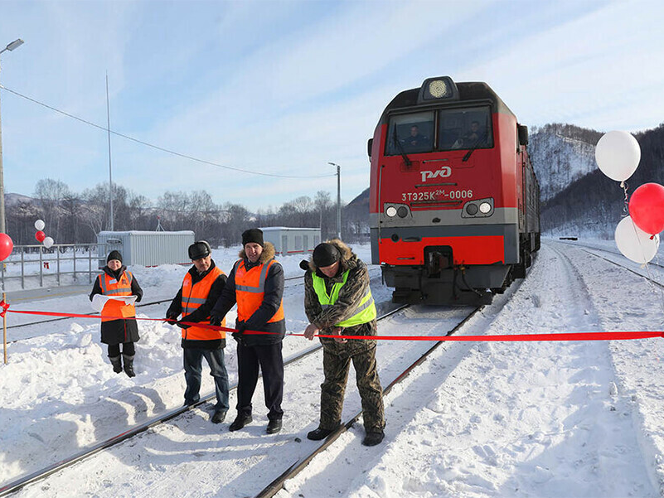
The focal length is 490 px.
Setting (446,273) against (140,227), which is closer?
(446,273)

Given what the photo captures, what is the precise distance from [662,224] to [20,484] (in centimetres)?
632

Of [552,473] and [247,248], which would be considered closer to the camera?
[552,473]

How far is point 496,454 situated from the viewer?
370cm

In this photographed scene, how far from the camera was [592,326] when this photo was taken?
7870 mm

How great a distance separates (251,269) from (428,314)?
6.20 meters

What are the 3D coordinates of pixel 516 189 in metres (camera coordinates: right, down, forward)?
(3.29, -1.06, 8.66)

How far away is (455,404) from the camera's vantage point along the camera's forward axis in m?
4.74

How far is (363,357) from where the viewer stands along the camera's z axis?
412 centimetres

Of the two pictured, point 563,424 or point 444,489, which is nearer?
point 444,489

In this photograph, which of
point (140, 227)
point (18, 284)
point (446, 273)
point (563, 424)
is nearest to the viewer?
point (563, 424)

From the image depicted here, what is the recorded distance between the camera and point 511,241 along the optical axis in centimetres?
827

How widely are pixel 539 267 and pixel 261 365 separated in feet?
64.1

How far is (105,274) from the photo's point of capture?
6.11 metres

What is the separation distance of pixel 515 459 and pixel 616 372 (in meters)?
2.43

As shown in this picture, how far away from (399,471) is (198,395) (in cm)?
236

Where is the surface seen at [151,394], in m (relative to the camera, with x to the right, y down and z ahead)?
(-1.86, 1.49, 5.00)

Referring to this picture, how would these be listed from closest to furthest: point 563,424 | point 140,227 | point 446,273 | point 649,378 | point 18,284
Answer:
1. point 563,424
2. point 649,378
3. point 446,273
4. point 18,284
5. point 140,227

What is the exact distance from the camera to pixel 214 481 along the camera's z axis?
3.55 metres

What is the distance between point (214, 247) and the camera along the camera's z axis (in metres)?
67.0

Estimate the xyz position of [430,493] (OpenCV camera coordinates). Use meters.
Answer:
(0.65, 1.62, 3.23)

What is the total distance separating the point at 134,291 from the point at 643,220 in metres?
6.07

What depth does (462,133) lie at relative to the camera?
864 cm
